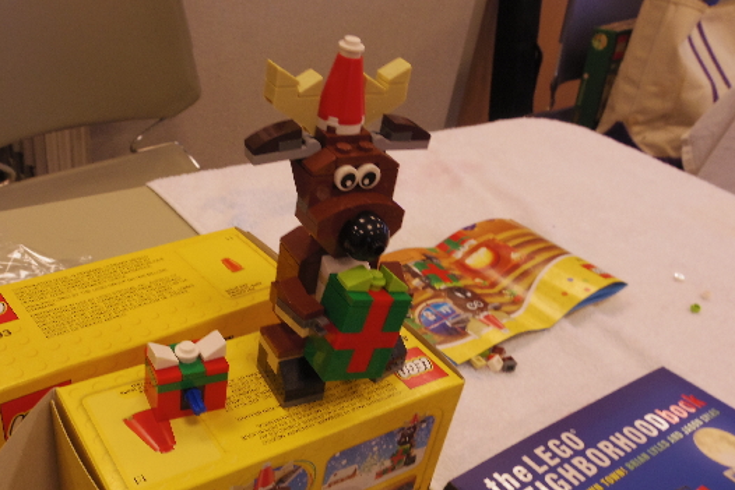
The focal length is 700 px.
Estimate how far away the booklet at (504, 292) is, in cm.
57.3
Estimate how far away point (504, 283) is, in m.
0.564
